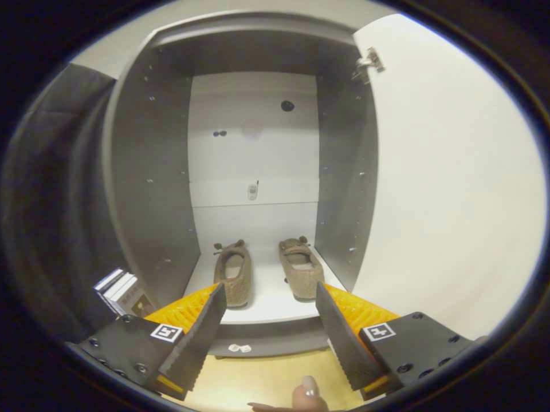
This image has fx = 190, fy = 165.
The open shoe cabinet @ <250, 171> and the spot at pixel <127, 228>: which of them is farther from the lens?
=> open shoe cabinet @ <250, 171>
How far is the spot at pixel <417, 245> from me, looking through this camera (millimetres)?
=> 150
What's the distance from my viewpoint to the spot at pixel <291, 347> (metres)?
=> 0.335
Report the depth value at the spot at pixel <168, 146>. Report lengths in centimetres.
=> 31.0
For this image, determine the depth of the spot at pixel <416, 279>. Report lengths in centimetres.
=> 14.3
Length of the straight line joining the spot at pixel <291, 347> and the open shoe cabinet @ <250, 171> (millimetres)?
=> 532
